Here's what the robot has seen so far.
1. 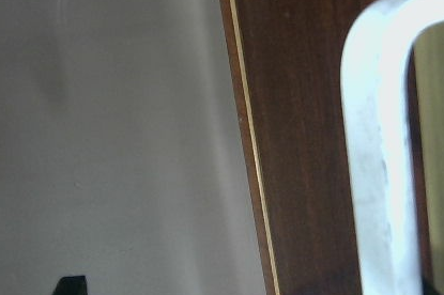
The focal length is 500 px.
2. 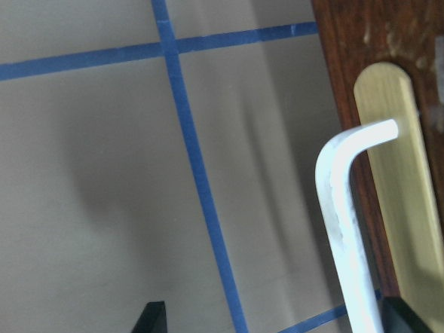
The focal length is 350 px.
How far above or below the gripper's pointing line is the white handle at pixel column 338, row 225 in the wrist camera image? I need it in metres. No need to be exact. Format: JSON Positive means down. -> {"down_m": -0.05}
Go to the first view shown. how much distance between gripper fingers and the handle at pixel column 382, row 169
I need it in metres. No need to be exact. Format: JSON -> {"answer_m": 0.07}
